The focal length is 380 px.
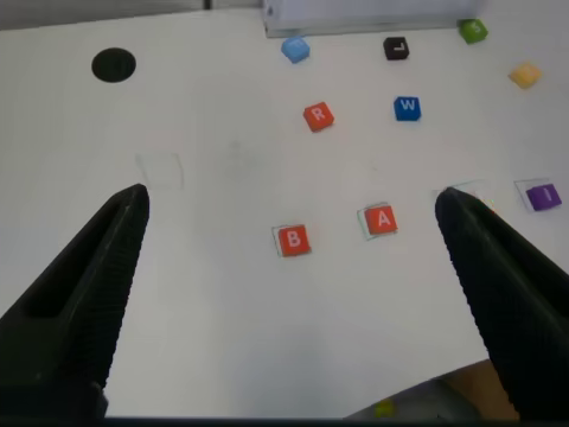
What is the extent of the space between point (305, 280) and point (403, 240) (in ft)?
0.445

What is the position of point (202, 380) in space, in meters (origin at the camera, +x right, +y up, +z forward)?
(-0.086, -0.174, 0.394)

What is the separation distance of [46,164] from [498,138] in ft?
1.983

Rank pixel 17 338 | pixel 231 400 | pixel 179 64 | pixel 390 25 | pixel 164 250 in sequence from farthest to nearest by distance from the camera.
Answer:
pixel 390 25
pixel 179 64
pixel 164 250
pixel 231 400
pixel 17 338

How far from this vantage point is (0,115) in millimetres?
460

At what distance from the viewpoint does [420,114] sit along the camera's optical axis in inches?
21.04

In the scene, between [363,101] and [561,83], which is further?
[561,83]

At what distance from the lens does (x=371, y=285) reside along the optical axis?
457mm

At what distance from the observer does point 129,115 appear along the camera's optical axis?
0.484 meters

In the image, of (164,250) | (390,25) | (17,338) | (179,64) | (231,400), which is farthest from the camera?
(390,25)

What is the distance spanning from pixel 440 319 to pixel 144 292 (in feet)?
1.119

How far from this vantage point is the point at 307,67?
0.550 meters

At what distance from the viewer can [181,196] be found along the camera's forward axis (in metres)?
0.459

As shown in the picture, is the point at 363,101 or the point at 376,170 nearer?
the point at 376,170

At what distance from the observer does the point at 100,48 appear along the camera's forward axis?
512 millimetres

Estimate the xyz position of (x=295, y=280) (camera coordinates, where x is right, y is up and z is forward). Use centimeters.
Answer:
(1.2, -7.7, 44.5)

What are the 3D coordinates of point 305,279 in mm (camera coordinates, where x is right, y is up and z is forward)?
(23, -76, 447)

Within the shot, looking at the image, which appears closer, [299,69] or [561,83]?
[299,69]

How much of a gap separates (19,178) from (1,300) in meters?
0.144

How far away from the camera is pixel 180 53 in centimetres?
52.7

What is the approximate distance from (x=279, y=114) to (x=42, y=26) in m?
0.380

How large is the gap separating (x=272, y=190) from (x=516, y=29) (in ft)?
1.642

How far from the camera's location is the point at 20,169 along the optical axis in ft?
1.446
